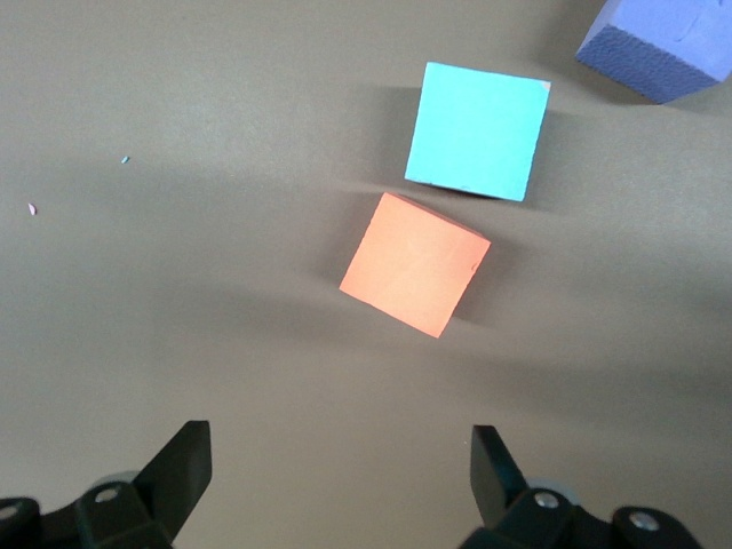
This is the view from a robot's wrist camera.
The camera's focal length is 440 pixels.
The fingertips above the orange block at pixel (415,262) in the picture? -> no
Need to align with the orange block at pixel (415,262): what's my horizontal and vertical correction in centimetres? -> 3.5 right, then 6.5 up
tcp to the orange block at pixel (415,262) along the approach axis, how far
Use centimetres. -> 8.1
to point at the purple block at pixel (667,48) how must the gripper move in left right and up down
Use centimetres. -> 14.8 right, then 16.5 up
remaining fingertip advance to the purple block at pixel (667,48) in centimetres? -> 5.5
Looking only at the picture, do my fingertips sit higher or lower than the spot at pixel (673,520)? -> higher
